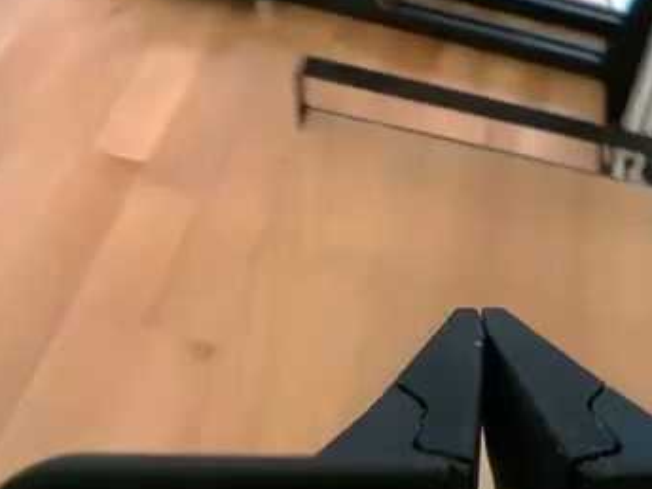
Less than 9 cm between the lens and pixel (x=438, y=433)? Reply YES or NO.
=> YES.
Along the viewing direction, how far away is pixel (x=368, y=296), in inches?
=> Estimated at 10.0 in.
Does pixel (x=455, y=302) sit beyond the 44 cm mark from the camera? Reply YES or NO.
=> NO.
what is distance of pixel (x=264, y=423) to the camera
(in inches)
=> Pixel (x=264, y=423) sits about 9.1 in away.
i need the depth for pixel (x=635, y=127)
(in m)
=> Roughly 0.440 m from the viewpoint.
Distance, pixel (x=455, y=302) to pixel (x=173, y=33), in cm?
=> ~37.8 cm
